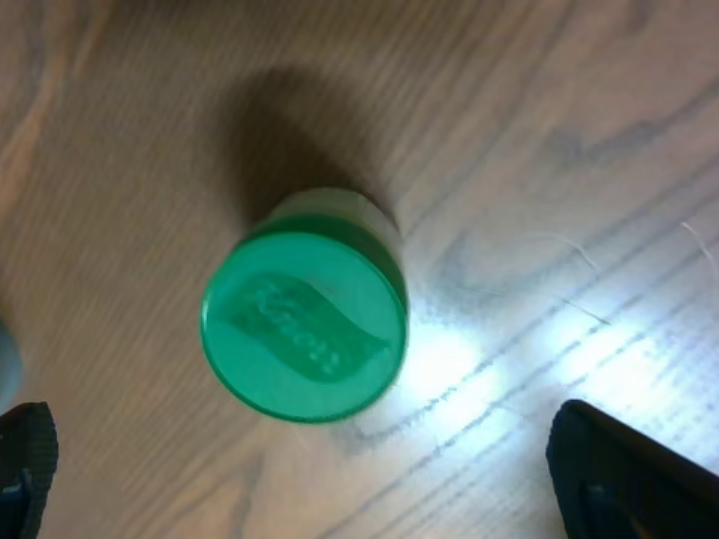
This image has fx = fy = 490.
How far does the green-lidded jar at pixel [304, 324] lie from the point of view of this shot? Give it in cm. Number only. 14.9
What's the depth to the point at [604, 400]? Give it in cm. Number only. 24.2
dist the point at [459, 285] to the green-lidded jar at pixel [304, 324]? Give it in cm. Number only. 10.1
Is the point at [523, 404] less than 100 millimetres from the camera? no
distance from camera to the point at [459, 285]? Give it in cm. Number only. 22.8
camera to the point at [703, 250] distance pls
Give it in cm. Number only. 21.7
